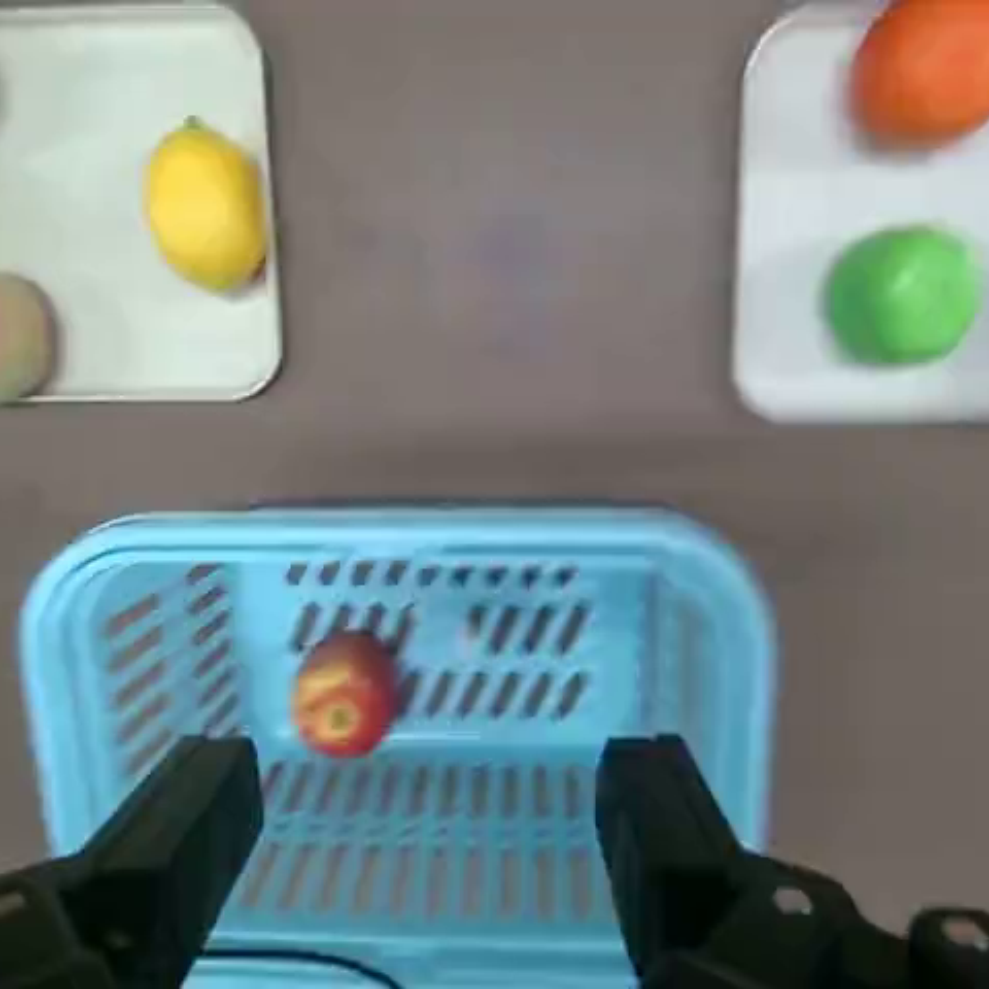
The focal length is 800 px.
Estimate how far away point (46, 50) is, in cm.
45.7
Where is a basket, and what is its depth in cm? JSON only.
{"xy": [435, 860], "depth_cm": 44.2}
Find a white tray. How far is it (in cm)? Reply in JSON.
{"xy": [89, 83], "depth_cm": 45.9}
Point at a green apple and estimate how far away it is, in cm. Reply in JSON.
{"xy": [903, 287], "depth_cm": 39.8}
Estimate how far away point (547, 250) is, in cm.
46.7
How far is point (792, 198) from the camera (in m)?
0.451
